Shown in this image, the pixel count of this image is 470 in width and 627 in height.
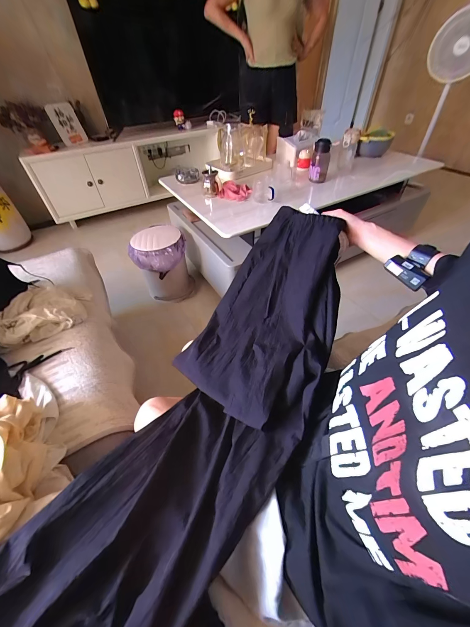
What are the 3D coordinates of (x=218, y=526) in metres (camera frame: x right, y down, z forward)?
(-0.022, 0.283, 0.331)

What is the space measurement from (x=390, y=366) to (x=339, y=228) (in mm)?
372

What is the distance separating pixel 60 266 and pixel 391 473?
42.59 inches

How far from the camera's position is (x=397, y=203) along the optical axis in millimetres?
1425

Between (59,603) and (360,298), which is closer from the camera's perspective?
(59,603)

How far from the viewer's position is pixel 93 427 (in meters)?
0.506

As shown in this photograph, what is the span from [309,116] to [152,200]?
4.566 feet

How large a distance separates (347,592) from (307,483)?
0.107 m

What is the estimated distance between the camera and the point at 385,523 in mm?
205

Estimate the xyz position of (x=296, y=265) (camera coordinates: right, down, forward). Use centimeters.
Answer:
(13.5, -10.6, 54.6)

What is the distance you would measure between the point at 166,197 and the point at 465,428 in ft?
8.223

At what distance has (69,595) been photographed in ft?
0.920

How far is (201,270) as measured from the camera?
1.574 meters

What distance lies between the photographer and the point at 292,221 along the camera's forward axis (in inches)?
23.21

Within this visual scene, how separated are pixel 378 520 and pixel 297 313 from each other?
35.5 cm

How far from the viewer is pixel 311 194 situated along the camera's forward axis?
125.9 cm

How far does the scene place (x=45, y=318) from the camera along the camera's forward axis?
649mm

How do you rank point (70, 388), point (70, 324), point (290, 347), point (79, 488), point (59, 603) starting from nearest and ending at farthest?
point (59, 603) → point (79, 488) → point (290, 347) → point (70, 388) → point (70, 324)

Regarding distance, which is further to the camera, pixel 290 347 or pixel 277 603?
pixel 290 347

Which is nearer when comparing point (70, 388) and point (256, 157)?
point (70, 388)

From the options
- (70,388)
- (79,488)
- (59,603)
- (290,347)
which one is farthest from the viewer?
(70,388)

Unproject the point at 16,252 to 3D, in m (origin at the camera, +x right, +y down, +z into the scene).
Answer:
(-1.696, -0.475, 1.932)

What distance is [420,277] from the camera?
43.6cm
